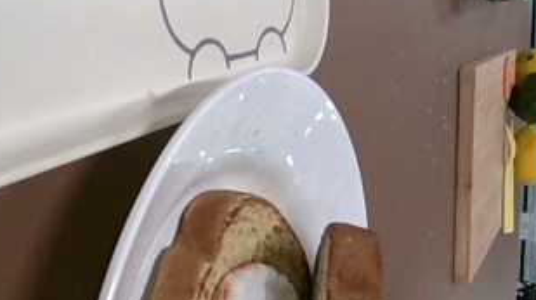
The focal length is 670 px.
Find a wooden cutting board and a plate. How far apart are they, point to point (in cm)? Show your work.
Wooden cutting board: pixel (483, 106), depth: about 73.0 cm
Plate: pixel (266, 136), depth: about 25.5 cm
Gap in the image plane: about 30.9 cm
Depth gap = 73.0 - 25.5 = 47.5 cm
Straight-line distance = sqrt(gap in the image plane^2 + depth gap^2) = sqrt(30.9^2 + 47.5^2) = 56.7 cm
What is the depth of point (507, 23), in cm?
95.1
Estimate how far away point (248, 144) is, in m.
0.25
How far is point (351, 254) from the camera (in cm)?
23.4
